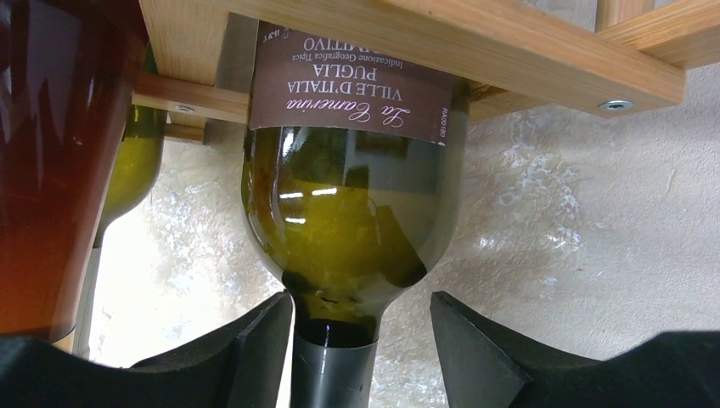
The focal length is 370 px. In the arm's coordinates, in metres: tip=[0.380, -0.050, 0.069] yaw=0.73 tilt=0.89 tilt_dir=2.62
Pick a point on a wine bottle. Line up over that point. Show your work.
Wine bottle: pixel (73, 42)
Going straight down, the gripper lands at: (360, 299)
Gap right in the image ≈ -0.043 m
Gap up in the image ≈ 0.072 m
Image right, in the arm's axes = (cos(yaw), sin(yaw)) = (cos(0.73), sin(0.73)) = (0.745, 0.667)
Image up, in the arm's axes = (-sin(yaw), cos(yaw)) = (-0.667, 0.745)
Move = gap right × image right + gap up × image up = -0.043 × (0.745, 0.667) + 0.072 × (-0.667, 0.745) = (-0.080, 0.025) m
New position = tip + move = (0.380, -0.050) + (-0.080, 0.025) = (0.300, -0.025) m
Distance to move = √((-0.080)² + 0.025²) = 0.084 m
Already lined up (within 0.02 m)? 0.084 ≥ 0.02, so no
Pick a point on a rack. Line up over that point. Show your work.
Rack: pixel (536, 63)
Going straight down, the gripper lands at: (360, 299)
Gap right in the image ≈ 0.063 m
Gap up in the image ≈ 0.059 m
Image right, in the arm's axes = (cos(yaw), sin(yaw)) = (cos(0.73), sin(0.73)) = (0.745, 0.667)
Image up, in the arm's axes = (-sin(yaw), cos(yaw)) = (-0.667, 0.745)
Move = gap right × image right + gap up × image up = 0.063 × (0.745, 0.667) + 0.059 × (-0.667, 0.745) = (0.008, 0.086) m
New position = tip + move = (0.380, -0.050) + (0.008, 0.086) = (0.388, 0.036) m
Distance to move = √(0.008² + 0.086²) = 0.086 m
Already lined up (within 0.02 m)? 0.086 ≥ 0.02, so no
